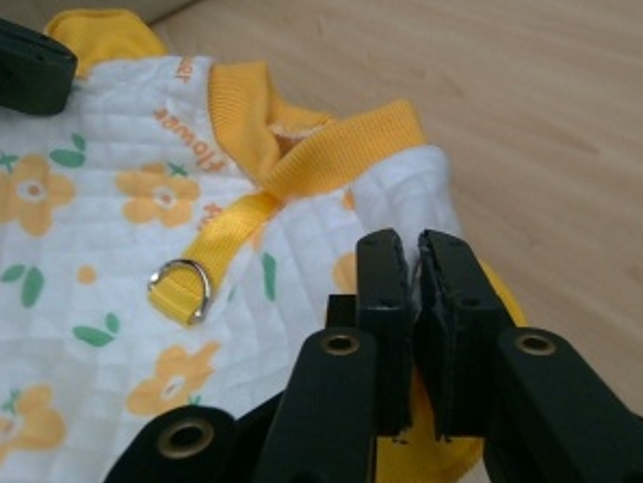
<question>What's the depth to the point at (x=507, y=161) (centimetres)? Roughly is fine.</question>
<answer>Roughly 20 centimetres.</answer>
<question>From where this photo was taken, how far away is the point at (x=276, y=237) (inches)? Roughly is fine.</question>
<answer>Roughly 5 inches.</answer>
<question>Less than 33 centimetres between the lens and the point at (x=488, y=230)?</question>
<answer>Yes.</answer>
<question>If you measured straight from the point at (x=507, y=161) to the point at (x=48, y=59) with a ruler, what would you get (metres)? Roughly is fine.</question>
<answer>Roughly 0.18 metres.</answer>
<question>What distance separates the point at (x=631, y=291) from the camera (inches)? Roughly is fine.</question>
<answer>Roughly 6 inches.</answer>
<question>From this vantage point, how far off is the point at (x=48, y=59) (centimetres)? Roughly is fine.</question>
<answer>Roughly 17 centimetres.</answer>
